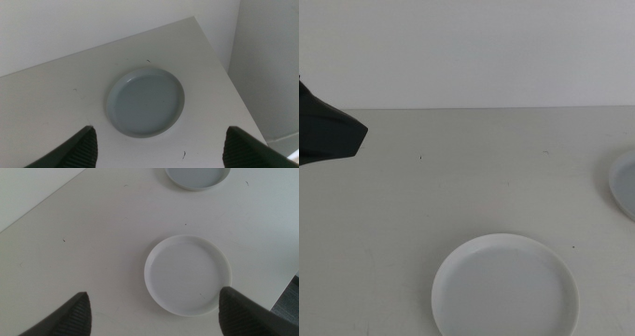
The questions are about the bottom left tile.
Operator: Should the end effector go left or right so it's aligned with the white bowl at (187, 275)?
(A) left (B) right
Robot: B
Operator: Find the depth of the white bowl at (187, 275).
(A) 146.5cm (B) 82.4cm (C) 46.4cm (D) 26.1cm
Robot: C
